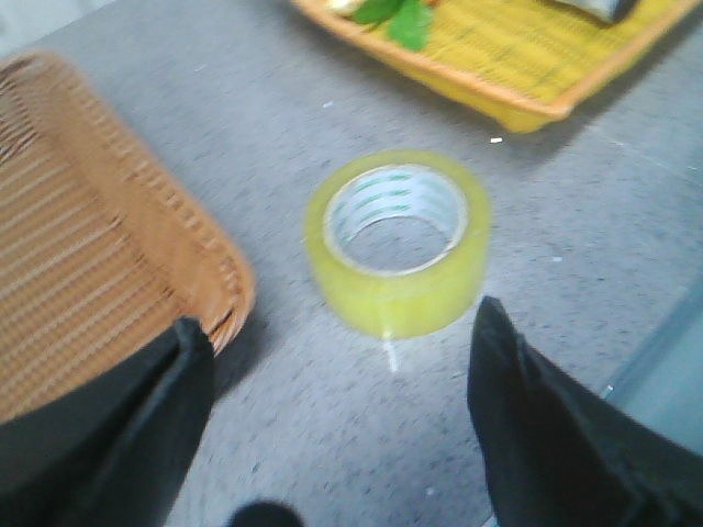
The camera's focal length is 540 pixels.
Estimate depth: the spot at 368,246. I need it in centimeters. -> 36.7
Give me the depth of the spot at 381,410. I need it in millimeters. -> 297
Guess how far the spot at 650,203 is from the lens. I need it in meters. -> 0.350
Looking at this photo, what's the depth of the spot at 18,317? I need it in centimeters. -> 35.5
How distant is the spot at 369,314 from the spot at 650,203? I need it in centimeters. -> 20.0
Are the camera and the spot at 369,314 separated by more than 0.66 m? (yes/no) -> No.
